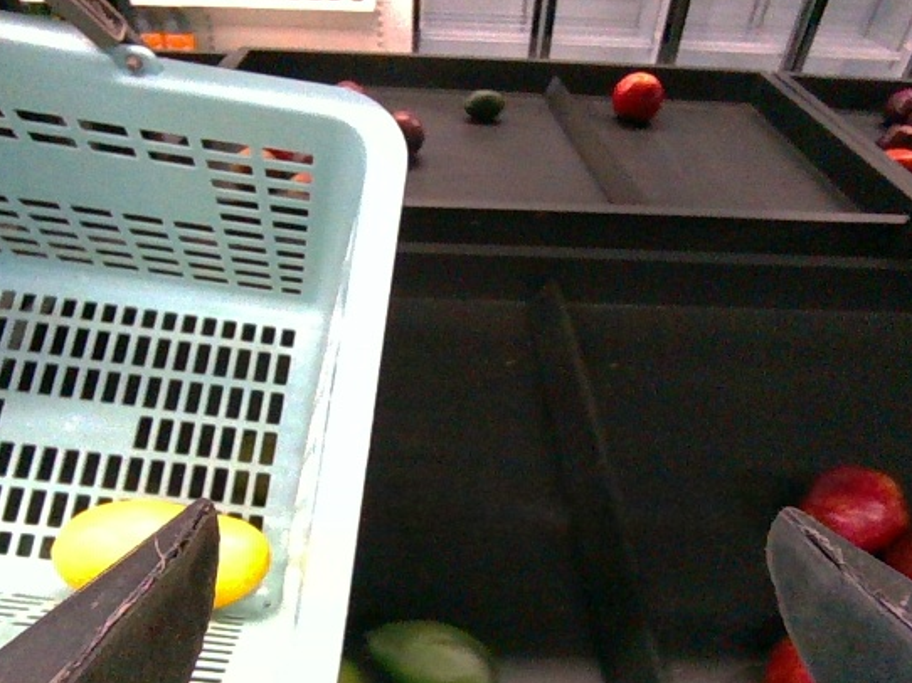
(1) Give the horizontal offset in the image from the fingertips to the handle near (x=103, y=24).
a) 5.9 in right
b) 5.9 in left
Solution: b
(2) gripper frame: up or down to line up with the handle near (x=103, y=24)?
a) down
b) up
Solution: b
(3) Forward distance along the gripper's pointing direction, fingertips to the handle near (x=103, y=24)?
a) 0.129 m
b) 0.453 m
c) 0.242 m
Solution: c
